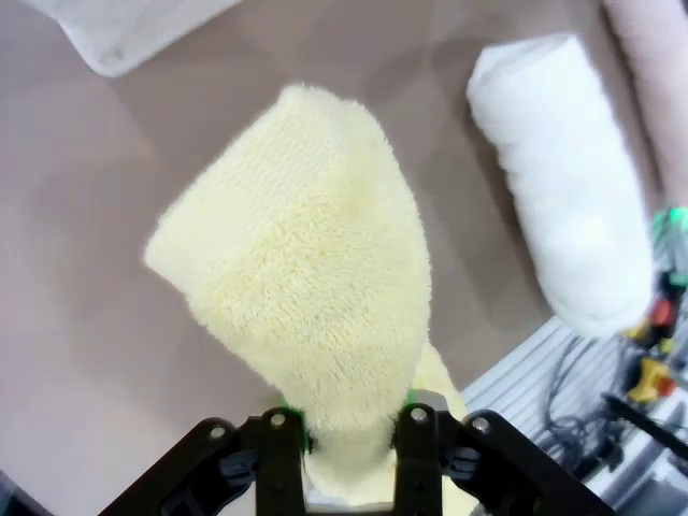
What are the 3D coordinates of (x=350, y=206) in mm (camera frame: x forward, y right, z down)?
(102, 2, -15)

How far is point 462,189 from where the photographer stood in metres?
0.250

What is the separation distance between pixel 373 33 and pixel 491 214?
0.478ft

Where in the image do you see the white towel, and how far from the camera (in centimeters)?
[563, 183], 19.8 centimeters

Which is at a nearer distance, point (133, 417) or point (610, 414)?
point (133, 417)

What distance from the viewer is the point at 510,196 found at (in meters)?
0.261

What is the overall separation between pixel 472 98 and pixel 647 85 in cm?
19.9

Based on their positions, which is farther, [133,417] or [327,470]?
[133,417]

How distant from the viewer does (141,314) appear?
22.0 centimetres

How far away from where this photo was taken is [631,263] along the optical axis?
0.212 m

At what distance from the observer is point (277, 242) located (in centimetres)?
9.9

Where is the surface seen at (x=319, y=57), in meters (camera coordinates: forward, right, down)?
(0.205, -0.014, -0.120)

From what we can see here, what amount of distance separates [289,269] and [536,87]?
16.7 cm

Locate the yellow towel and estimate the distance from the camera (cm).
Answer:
[312, 291], 10.3 cm

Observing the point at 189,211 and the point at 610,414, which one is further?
the point at 610,414

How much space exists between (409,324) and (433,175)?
153 millimetres

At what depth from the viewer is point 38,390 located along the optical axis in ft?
0.694

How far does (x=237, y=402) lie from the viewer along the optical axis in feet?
0.823

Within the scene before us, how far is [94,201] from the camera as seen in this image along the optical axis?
0.195 m
